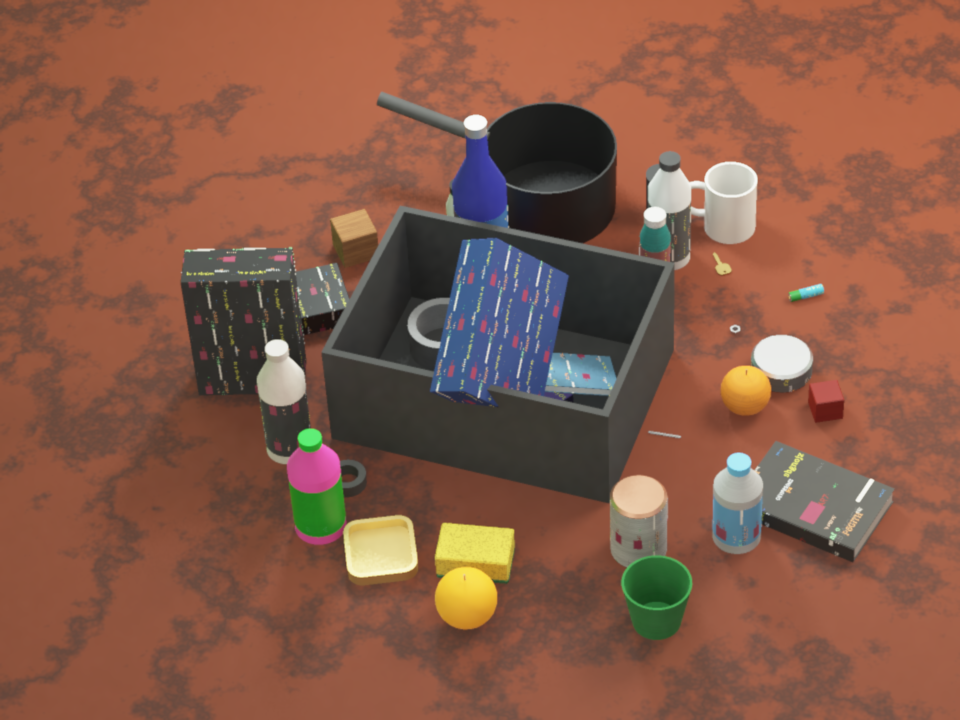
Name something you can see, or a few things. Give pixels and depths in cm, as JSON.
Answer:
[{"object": "bottle", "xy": [316, 490], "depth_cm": 369.7}]

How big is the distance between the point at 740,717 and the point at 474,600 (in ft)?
1.20

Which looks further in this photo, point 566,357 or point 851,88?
point 851,88

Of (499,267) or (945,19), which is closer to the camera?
(499,267)

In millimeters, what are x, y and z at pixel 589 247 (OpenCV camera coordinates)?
(150, -154, 3903)

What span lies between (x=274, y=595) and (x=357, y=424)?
0.934 feet

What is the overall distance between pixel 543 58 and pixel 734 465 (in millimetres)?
1034

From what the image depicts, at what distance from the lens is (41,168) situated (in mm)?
4322

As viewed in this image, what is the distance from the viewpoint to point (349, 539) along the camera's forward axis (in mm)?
3774

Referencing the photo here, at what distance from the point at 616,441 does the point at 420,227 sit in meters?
0.45

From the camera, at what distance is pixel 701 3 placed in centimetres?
453.1

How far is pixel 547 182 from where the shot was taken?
4246mm

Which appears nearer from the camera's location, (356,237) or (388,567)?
(388,567)

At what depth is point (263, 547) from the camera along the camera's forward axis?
12.384 feet

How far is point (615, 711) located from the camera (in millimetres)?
3562

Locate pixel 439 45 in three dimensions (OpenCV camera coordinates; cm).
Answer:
(-6.4, -49.6, 448.5)

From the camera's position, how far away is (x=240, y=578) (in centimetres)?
373.9

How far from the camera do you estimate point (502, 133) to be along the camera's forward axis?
4206mm
